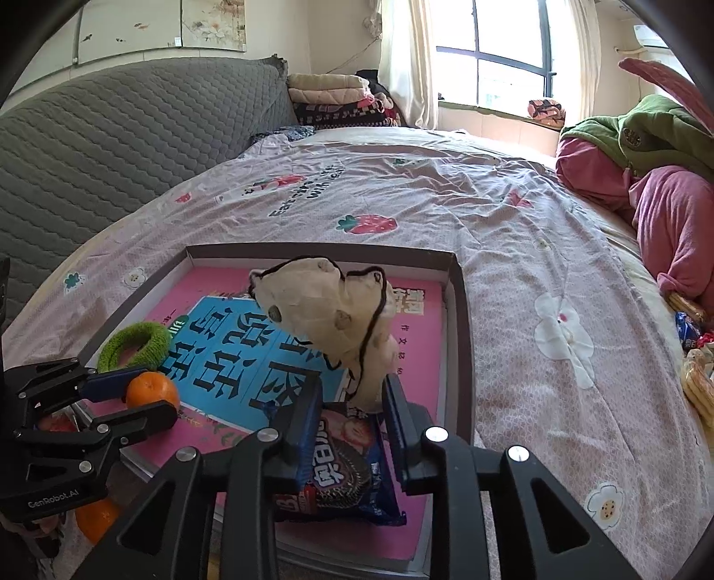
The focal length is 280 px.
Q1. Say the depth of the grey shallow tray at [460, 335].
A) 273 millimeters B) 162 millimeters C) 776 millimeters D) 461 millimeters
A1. B) 162 millimeters

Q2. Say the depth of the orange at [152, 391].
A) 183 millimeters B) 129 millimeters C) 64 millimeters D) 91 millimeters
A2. B) 129 millimeters

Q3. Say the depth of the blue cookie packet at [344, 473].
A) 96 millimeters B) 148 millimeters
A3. A) 96 millimeters

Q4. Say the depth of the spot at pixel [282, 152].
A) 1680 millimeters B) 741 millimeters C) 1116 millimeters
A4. B) 741 millimeters

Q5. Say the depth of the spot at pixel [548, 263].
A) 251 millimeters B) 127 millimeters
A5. A) 251 millimeters

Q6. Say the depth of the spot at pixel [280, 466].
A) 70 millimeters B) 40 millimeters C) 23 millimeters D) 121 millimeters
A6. A) 70 millimeters

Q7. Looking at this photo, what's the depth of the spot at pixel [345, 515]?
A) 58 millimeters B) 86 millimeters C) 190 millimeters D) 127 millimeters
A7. B) 86 millimeters

